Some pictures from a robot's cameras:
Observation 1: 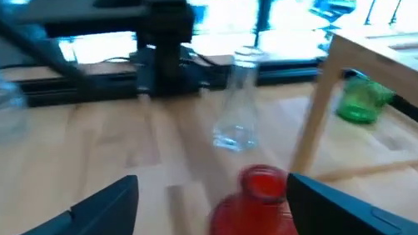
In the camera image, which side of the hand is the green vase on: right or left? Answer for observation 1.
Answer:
right
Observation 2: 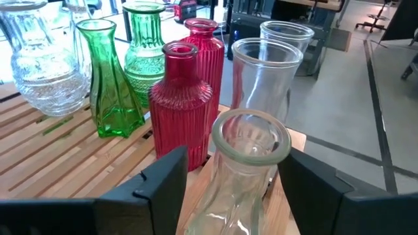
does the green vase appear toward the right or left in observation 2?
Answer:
left
